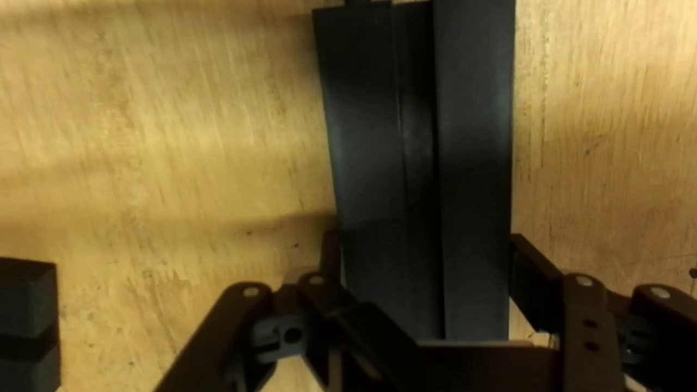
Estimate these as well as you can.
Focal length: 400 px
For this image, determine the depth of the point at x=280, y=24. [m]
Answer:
Looks like 0.140 m.
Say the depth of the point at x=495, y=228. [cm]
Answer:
Close to 15.0 cm.
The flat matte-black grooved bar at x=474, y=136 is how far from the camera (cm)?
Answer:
Maybe 13.8 cm.
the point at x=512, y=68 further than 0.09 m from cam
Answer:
Yes.
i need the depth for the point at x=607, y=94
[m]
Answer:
Depth: 0.157 m.
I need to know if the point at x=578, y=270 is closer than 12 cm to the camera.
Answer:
No.
